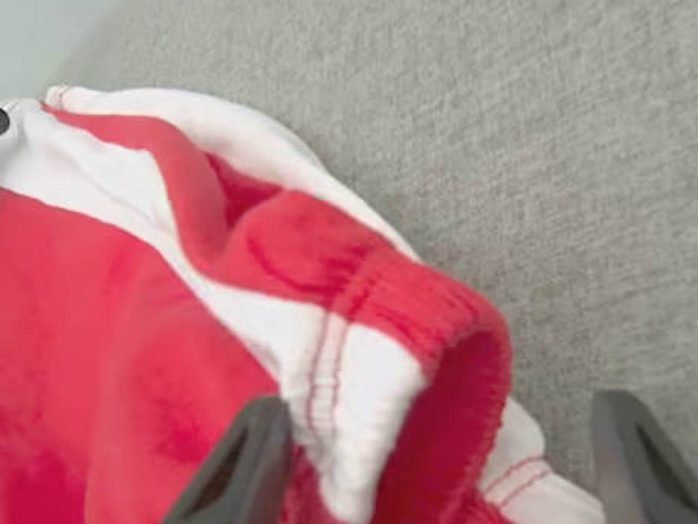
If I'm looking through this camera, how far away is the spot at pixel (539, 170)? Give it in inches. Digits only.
5.4
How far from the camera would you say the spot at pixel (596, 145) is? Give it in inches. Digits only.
5.1
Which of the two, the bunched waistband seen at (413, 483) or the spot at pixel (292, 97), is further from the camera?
spot at pixel (292, 97)
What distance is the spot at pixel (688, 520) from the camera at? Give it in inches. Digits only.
3.0
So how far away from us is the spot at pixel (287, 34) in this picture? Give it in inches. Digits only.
8.8
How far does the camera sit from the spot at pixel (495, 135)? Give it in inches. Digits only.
5.9
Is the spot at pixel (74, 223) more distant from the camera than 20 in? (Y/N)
N
